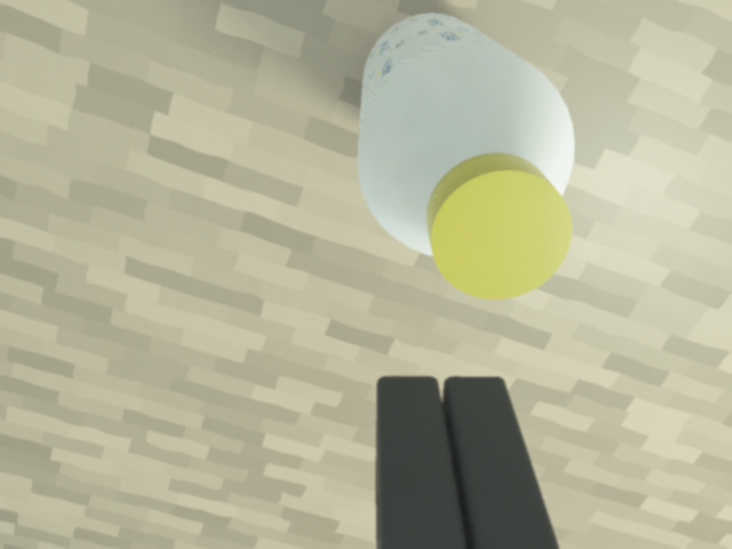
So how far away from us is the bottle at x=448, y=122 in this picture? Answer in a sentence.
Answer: The camera is separated from the bottle at x=448, y=122 by 5.9 in.
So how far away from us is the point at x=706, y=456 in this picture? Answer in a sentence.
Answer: The z-distance from the camera to the point at x=706, y=456 is 15.8 in.
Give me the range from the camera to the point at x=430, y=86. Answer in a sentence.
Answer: The photo places the point at x=430, y=86 at a depth of 6.3 in.
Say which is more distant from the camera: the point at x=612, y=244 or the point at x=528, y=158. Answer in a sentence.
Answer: Of the two, the point at x=612, y=244 and the point at x=528, y=158, the farther is the point at x=612, y=244.
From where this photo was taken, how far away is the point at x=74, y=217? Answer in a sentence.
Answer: As far as I can tell, the point at x=74, y=217 is 12.9 in from the camera.
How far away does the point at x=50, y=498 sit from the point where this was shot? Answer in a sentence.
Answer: Along the camera's viewing axis, the point at x=50, y=498 is 16.6 in out.
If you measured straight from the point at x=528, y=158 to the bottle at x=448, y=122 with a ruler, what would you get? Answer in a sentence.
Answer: The Euclidean distance from the point at x=528, y=158 to the bottle at x=448, y=122 measures 0.8 in.
